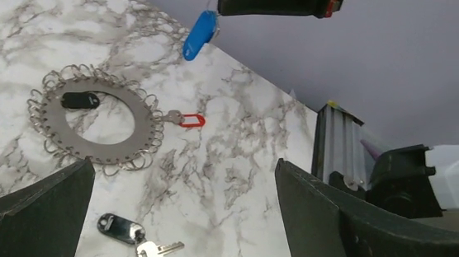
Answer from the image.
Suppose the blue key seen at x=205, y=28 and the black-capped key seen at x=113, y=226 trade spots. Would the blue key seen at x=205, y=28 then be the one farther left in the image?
yes
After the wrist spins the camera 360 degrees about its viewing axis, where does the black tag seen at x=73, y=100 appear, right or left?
left
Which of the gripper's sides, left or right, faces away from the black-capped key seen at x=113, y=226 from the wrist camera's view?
right
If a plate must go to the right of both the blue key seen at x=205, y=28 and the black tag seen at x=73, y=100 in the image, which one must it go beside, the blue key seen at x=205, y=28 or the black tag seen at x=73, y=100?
the blue key
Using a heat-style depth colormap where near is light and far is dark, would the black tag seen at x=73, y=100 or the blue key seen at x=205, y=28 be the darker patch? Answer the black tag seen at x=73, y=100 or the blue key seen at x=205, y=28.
the black tag
